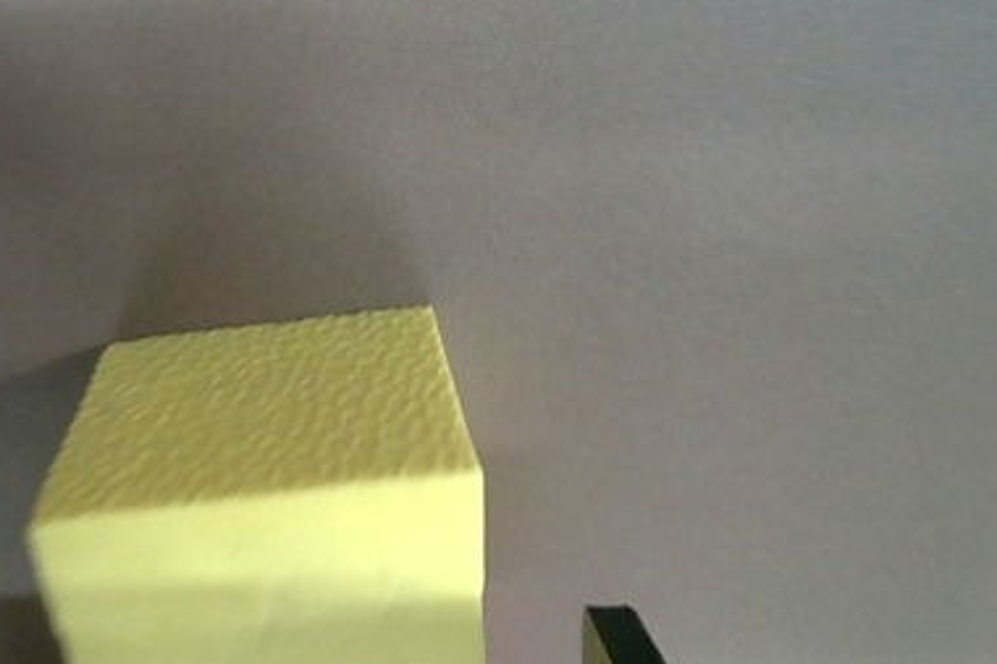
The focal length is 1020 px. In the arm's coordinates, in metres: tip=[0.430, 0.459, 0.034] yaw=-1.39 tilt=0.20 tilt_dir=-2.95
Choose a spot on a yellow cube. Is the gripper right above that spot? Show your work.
Yellow cube: at (268, 636)
Where the gripper would land: (285, 628)
Gap right in the picture ~ -0.002 m
Gap up in the picture ~ 0.014 m
Picture right, in the arm's axes = (cos(yaw), sin(yaw)) = (cos(-1.39), sin(-1.39)) = (0.180, -0.984)
Picture up, in the arm's axes = (-sin(yaw), cos(yaw)) = (0.984, 0.180)
Move = gap right * picture right + gap up * picture up = -0.002 * (0.180, -0.984) + 0.014 * (0.984, 0.180) = (0.013, 0.004) m
Target = tip + move = (0.430, 0.459) + (0.013, 0.004) = (0.443, 0.463) m
Distance to move = sqrt(0.013**2 + 0.004**2) = 0.014 m
Lined up (within 0.02 m)? 0.014 < 0.02, so yes
